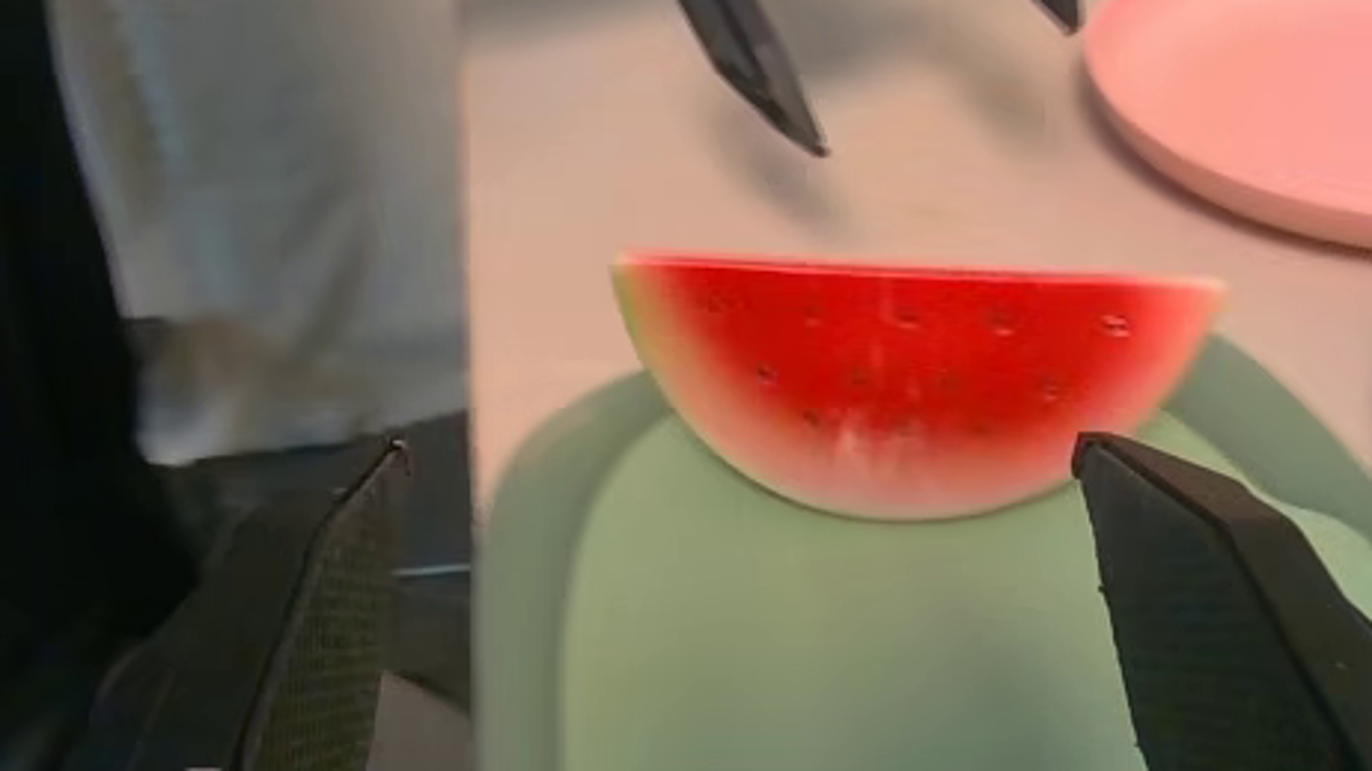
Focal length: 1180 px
I'd like the real length of the watermelon located at column 909, row 394, please. Report lengths in centimeters. Tell me briefly.
That's around 11.1 centimetres.

how far away is the watermelon located at column 909, row 394 from the camera in this shot
Report lengths in centimeters. Tell me briefly.
The depth is 26.0 centimetres.

